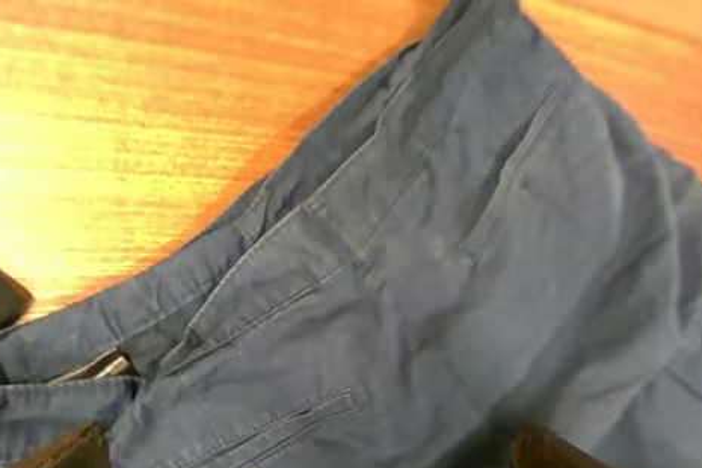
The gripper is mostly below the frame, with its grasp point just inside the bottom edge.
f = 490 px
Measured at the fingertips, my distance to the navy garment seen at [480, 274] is 0.217 m.
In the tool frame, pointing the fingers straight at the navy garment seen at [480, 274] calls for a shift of 0.097 m right and 0.055 m down.
